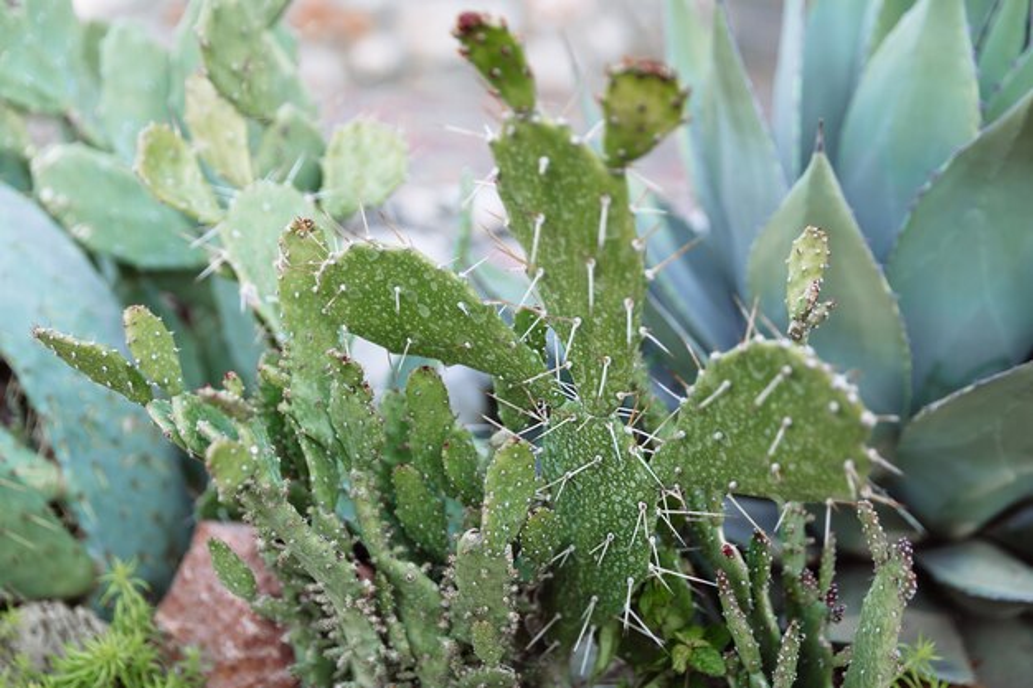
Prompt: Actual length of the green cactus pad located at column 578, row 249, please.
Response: I make the green cactus pad located at column 578, row 249 about 13.2 cm.

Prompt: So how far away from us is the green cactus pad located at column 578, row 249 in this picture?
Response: The camera is 82.0 cm from the green cactus pad located at column 578, row 249.

